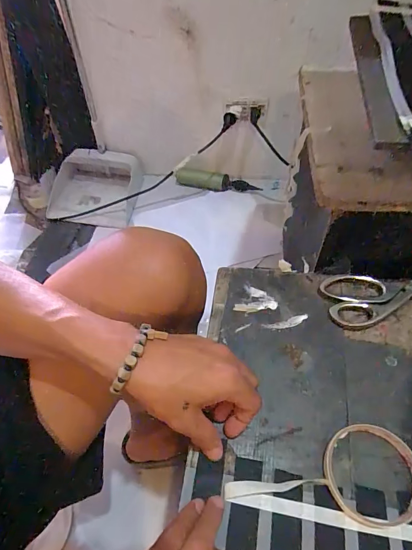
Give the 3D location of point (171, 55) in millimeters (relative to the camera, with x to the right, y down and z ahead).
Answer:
(-91, -554, 945)

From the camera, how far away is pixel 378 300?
1.287 ft

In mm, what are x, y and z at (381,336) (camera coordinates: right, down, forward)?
(197, 72, 379)

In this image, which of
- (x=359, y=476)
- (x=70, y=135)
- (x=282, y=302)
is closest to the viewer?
(x=359, y=476)

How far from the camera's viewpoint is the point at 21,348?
0.287 metres

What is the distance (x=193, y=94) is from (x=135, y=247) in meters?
0.821

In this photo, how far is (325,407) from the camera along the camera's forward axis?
1.097ft

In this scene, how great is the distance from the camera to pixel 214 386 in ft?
0.873

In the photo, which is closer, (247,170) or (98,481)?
(98,481)

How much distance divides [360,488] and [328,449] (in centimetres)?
4.0

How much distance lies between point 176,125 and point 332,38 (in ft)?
1.513

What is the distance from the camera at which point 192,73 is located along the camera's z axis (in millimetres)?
983

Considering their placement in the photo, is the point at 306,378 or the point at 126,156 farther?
the point at 126,156

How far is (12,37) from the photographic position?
942 millimetres

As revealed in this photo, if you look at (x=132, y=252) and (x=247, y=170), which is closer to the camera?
(x=132, y=252)

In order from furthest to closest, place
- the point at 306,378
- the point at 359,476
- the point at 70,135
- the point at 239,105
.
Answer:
the point at 70,135, the point at 239,105, the point at 306,378, the point at 359,476

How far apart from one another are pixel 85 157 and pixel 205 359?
3.374ft

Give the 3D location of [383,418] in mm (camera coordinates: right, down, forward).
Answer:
(176, 144, 325)

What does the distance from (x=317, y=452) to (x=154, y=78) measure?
1013 mm

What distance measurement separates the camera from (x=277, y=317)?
1.297ft

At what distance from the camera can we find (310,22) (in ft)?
2.777

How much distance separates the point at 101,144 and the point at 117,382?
992mm

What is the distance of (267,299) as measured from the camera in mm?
409
